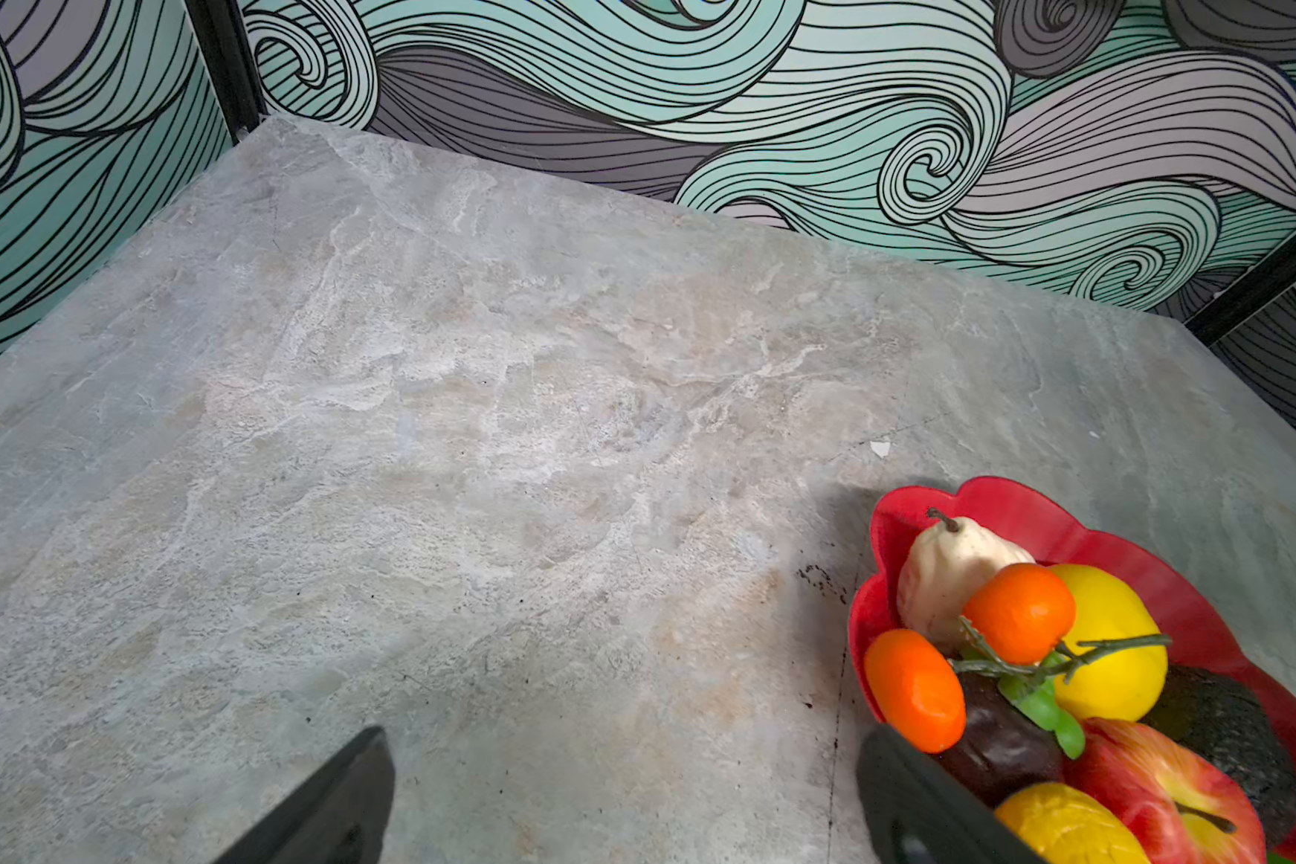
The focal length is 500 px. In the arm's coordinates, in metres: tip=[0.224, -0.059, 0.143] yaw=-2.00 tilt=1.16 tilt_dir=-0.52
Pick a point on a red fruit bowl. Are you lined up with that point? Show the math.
Red fruit bowl: at (1000, 503)
Spot straight below the gripper: (548, 830)
Error right in the image ≈ 0.262 m
Error up in the image ≈ 0.153 m
Image right, in the arm's axes = (cos(yaw), sin(yaw)) = (cos(-2.00), sin(-2.00)) = (-0.416, -0.909)
Image up, in the arm's axes = (-sin(yaw), cos(yaw)) = (0.909, -0.416)
Move = error right · image right + error up · image up = 0.262 · (-0.416, -0.909) + 0.153 · (0.909, -0.416) = (0.030, -0.302) m
New position = tip + move = (0.224, -0.059) + (0.030, -0.302) = (0.254, -0.361) m
Distance to move = √(0.030² + (-0.302)²) = 0.303 m
Lined up (within 0.02 m)? 0.303 ≥ 0.02, so no
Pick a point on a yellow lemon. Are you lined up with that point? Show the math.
Yellow lemon: at (1114, 689)
Spot straight below the gripper: (548, 830)
Error right in the image ≈ 0.265 m
Error up in the image ≈ 0.049 m
Image right, in the arm's axes = (cos(yaw), sin(yaw)) = (cos(-2.00), sin(-2.00)) = (-0.416, -0.909)
Image up, in the arm's axes = (-sin(yaw), cos(yaw)) = (0.909, -0.416)
Move = error right · image right + error up · image up = 0.265 · (-0.416, -0.909) + 0.049 · (0.909, -0.416) = (-0.066, -0.261) m
New position = tip + move = (0.224, -0.059) + (-0.066, -0.261) = (0.158, -0.320) m
Distance to move = √((-0.066)² + (-0.261)²) = 0.269 m
Lined up (within 0.02 m)? 0.269 ≥ 0.02, so no
